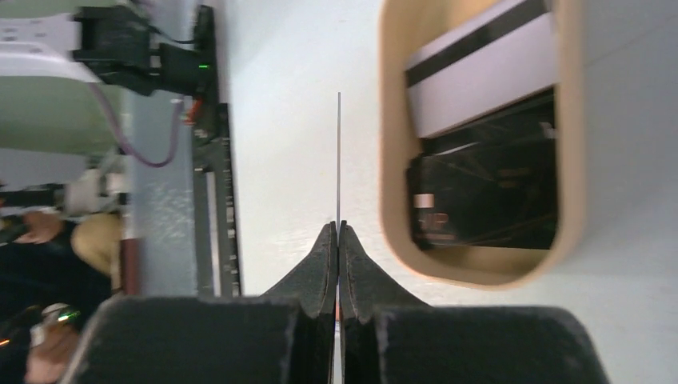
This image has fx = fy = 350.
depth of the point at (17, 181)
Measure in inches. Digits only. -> 66.1
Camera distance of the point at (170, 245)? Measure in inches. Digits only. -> 23.3
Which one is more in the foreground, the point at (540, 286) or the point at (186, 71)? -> point at (540, 286)
